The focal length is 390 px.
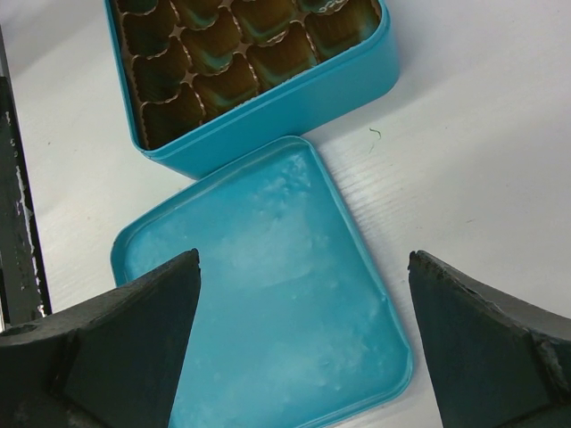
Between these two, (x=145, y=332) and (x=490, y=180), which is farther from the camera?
(x=490, y=180)

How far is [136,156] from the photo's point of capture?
0.339 meters

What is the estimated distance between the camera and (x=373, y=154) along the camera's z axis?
0.260 m

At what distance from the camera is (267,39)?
276 millimetres

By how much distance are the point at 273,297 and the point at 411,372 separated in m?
0.099

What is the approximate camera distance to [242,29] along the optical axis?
26.8cm

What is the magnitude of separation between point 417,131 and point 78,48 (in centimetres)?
34.7

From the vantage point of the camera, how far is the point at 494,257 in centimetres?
22.0

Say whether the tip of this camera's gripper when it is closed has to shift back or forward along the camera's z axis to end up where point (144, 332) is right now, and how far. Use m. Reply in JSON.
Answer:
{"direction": "back", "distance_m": 0.050}

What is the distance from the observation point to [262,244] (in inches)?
10.83

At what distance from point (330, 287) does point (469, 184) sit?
0.359 feet

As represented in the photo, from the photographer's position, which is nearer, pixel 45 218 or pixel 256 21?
pixel 256 21

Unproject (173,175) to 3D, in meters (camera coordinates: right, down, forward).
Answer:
(-0.090, -0.032, 0.320)

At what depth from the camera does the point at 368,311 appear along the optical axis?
0.239m

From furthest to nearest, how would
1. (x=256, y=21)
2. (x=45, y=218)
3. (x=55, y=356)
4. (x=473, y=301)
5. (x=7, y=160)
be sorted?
(x=7, y=160), (x=45, y=218), (x=256, y=21), (x=473, y=301), (x=55, y=356)

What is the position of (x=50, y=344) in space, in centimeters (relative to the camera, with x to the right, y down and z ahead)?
(-3.8, 2.1, 6.5)

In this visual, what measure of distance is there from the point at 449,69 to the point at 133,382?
0.257m

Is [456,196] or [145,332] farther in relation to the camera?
[456,196]

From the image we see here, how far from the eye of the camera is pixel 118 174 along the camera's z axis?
34.3 centimetres

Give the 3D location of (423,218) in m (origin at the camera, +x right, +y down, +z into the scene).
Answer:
(0.088, 0.003, 0.239)

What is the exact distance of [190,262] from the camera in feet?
0.446

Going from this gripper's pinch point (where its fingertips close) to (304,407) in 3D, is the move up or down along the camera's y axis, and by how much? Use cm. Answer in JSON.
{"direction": "down", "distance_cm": 10.5}

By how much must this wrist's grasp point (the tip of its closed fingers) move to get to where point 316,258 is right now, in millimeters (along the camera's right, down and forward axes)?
(14, 12, 109)

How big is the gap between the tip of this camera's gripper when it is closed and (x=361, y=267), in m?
0.107

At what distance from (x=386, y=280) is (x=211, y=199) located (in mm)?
144

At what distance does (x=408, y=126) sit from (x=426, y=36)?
68 millimetres

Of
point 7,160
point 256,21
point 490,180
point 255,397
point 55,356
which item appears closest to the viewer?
point 55,356
